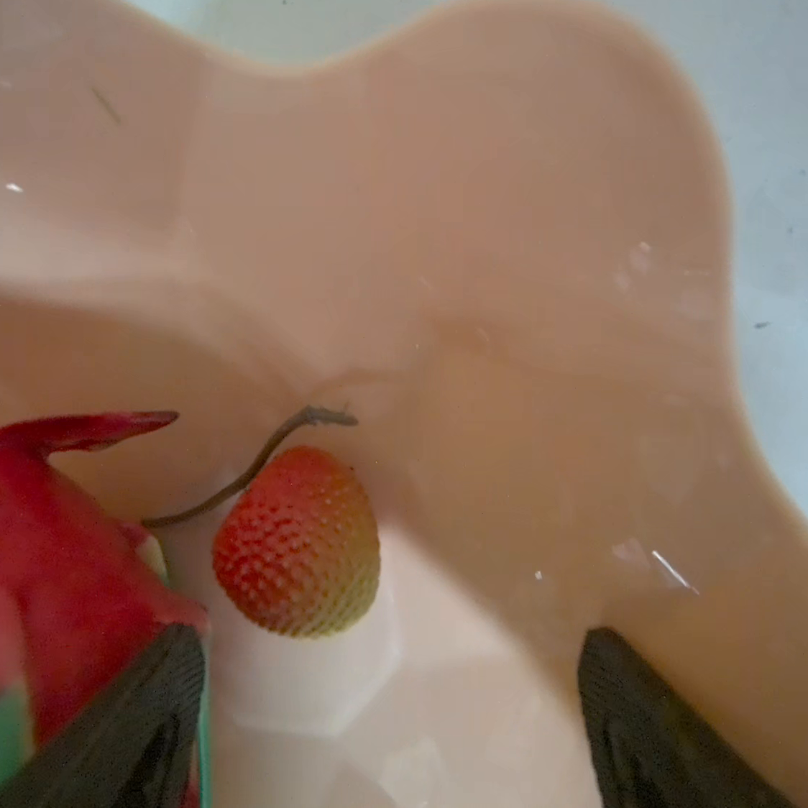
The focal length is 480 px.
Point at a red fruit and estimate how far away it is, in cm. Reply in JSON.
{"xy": [295, 548], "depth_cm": 10.6}
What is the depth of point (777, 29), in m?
0.10
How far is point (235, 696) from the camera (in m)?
0.14
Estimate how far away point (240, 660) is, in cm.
14.1
